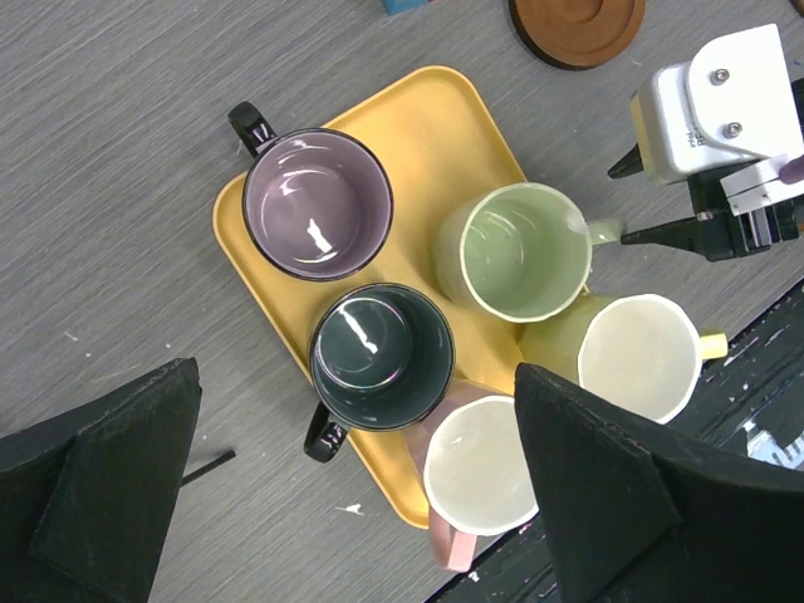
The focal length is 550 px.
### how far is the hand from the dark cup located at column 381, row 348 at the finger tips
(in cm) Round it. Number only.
26

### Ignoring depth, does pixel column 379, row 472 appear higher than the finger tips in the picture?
no

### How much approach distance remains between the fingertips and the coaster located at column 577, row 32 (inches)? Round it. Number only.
14

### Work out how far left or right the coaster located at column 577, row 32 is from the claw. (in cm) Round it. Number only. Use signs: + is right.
17

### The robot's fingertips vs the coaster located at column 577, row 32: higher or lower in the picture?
lower

